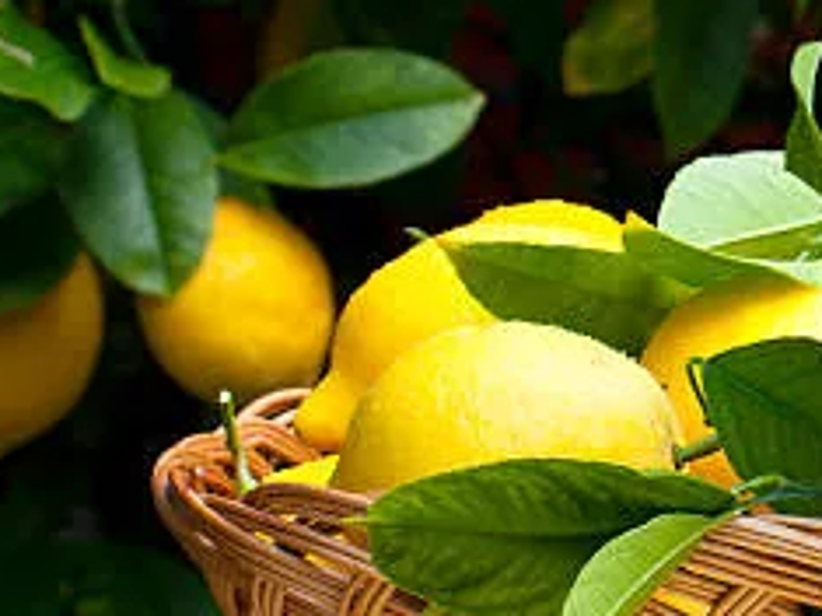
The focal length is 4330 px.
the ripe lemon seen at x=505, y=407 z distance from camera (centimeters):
105.6
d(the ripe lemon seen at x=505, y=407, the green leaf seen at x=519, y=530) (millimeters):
49
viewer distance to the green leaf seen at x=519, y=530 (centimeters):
101.5
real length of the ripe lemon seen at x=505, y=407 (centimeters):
7.7
